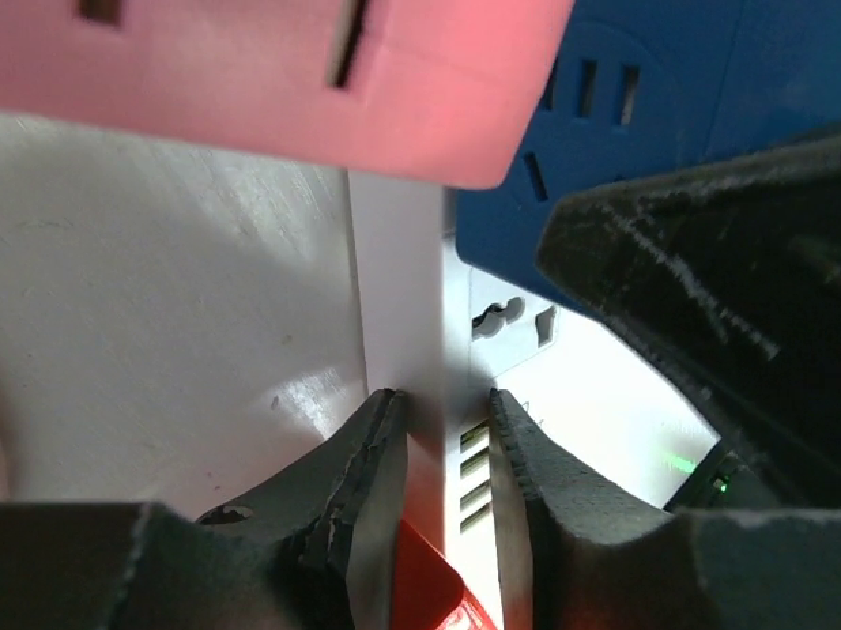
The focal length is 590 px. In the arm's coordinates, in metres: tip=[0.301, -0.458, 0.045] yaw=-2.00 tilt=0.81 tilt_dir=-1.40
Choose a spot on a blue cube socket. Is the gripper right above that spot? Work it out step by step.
Blue cube socket: at (711, 93)
Going straight down, the gripper lands at: (443, 396)
Error right in the picture: about 0.000 m
Error up in the picture: about 0.075 m
Picture right, in the arm's axes = (cos(yaw), sin(yaw)) = (cos(-2.00), sin(-2.00)) = (-0.416, -0.909)
Picture up, in the arm's axes = (-sin(yaw), cos(yaw)) = (0.909, -0.416)
Move = error right * picture right + error up * picture up = 0.000 * (-0.416, -0.909) + 0.075 * (0.909, -0.416) = (0.068, -0.031) m
New position = tip + move = (0.301, -0.458) + (0.068, -0.031) = (0.369, -0.489) m
Distance to move = sqrt(0.068^2 + (-0.031)^2) = 0.075 m
Lined up (within 0.02 m)? 0.075 >= 0.02, so no
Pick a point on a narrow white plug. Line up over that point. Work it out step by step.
Narrow white plug: at (411, 324)
Going straight down, the gripper lands at: (443, 396)
Error right in the picture: about -0.009 m
Error up in the picture: about 0.023 m
Picture right, in the arm's axes = (cos(yaw), sin(yaw)) = (cos(-2.00), sin(-2.00)) = (-0.416, -0.909)
Picture up, in the arm's axes = (-sin(yaw), cos(yaw)) = (0.909, -0.416)
Move = error right * picture right + error up * picture up = -0.009 * (-0.416, -0.909) + 0.023 * (0.909, -0.416) = (0.025, -0.001) m
New position = tip + move = (0.301, -0.458) + (0.025, -0.001) = (0.326, -0.459) m
Distance to move = sqrt(0.025^2 + (-0.001)^2) = 0.025 m
Already lined up (within 0.02 m)? 0.025 >= 0.02, so no
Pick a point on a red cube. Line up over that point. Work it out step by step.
Red cube: at (433, 615)
Going straight down, the gripper lands at: (443, 396)
Error right in the picture: about -0.027 m
Error up in the picture: about -0.033 m
Picture right, in the arm's axes = (cos(yaw), sin(yaw)) = (cos(-2.00), sin(-2.00)) = (-0.416, -0.909)
Picture up, in the arm's axes = (-sin(yaw), cos(yaw)) = (0.909, -0.416)
Move = error right * picture right + error up * picture up = -0.027 * (-0.416, -0.909) + (-0.033) * (0.909, -0.416) = (-0.019, 0.038) m
New position = tip + move = (0.301, -0.458) + (-0.019, 0.038) = (0.282, -0.420) m
Distance to move = sqrt((-0.019)^2 + 0.038^2) = 0.042 m
Already lined up (within 0.02 m)? 0.042 >= 0.02, so no
